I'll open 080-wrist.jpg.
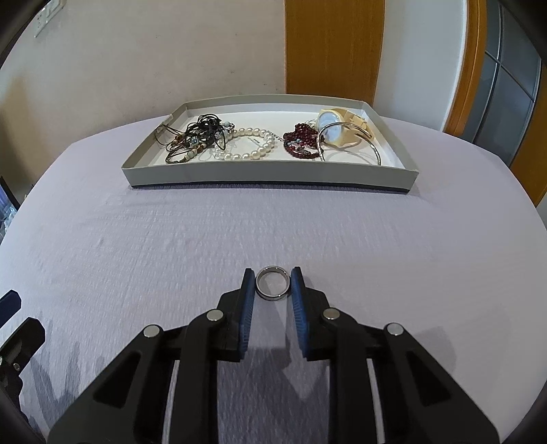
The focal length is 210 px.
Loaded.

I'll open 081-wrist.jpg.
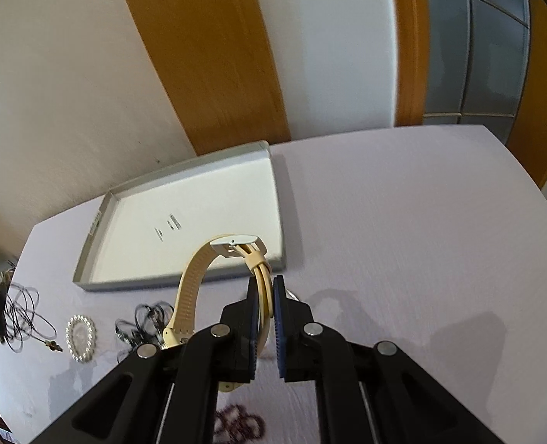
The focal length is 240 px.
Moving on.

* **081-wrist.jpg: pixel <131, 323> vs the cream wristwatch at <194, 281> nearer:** The cream wristwatch at <194, 281>
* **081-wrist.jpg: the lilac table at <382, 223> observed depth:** 9.5 inches
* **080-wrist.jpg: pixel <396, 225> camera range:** 6.2 inches
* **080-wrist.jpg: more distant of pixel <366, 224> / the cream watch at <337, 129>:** The cream watch at <337, 129>
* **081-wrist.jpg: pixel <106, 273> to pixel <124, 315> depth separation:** 1.8 inches
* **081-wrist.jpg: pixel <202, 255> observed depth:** 5.5 inches
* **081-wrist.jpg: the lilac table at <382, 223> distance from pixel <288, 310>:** 7.4 inches
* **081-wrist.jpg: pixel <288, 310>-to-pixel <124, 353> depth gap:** 4.1 inches
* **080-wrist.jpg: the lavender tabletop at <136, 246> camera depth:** 5.8 inches
